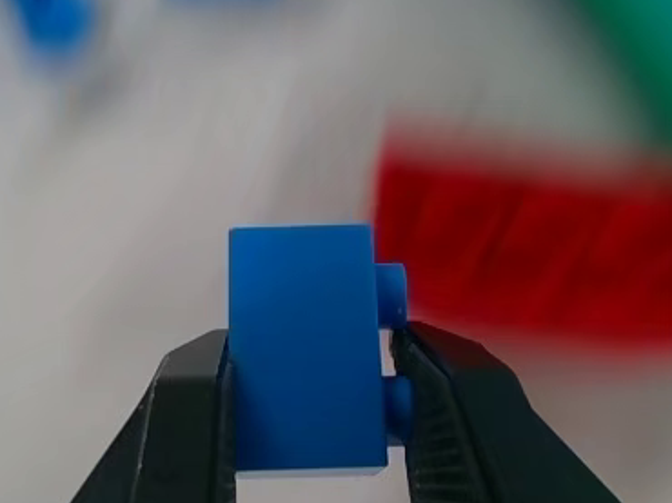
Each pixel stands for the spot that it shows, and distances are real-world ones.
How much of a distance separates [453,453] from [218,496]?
0.078ft

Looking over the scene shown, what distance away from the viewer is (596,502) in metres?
0.06

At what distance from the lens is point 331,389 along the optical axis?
88mm

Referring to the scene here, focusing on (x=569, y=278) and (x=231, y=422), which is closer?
(x=231, y=422)

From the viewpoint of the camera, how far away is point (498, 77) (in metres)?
0.18

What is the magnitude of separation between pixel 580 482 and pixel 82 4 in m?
0.14

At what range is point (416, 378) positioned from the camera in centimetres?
8.7

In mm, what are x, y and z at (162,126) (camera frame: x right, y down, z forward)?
(-40, -28, 162)

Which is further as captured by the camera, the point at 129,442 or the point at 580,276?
the point at 580,276

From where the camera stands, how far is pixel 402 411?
9.0 centimetres

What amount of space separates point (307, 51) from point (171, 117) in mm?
38

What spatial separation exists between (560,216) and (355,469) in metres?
0.07

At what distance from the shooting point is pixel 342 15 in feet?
0.60

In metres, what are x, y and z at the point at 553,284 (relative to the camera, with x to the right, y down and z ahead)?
(0.037, 0.006, 0.128)

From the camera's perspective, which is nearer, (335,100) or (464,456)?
(464,456)

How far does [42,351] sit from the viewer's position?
13.7cm

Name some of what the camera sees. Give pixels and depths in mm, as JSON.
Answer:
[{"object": "blue block", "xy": [302, 347], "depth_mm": 89}]

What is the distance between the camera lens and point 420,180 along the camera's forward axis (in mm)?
133
